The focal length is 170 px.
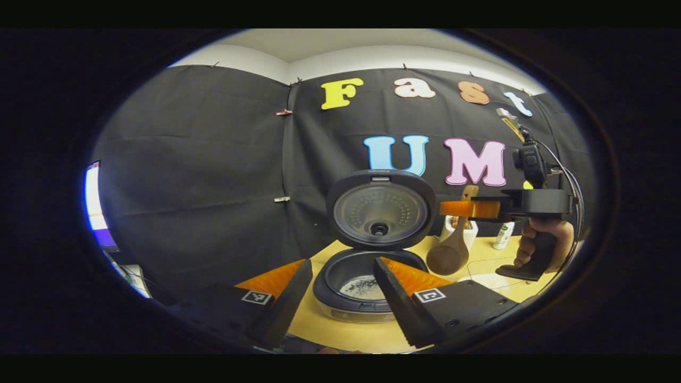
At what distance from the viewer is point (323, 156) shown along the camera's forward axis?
97.6cm

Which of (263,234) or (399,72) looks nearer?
(399,72)

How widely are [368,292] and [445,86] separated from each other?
1113mm

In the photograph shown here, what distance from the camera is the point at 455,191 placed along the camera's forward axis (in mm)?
750

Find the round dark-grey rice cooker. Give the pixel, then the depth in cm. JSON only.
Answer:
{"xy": [354, 290], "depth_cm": 37.6}

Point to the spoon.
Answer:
(449, 254)

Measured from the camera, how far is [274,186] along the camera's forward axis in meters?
1.044

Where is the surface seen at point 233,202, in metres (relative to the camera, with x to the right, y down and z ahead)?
(-0.589, 0.055, 0.796)

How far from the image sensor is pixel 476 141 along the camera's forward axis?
25.12 inches

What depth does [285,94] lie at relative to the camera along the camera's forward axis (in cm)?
100.0

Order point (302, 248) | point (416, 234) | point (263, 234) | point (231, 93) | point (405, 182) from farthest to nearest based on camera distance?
point (302, 248) > point (263, 234) > point (231, 93) > point (416, 234) > point (405, 182)

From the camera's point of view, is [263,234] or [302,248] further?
[302,248]

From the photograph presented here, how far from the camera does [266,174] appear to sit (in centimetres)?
98.3

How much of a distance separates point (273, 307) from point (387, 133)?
3.019ft

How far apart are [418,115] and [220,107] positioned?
3.512 ft

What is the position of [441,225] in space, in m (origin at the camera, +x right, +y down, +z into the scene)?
(0.559, 0.197, 0.811)

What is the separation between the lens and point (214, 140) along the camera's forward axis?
0.656m

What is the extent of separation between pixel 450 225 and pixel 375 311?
0.522m

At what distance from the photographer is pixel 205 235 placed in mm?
634
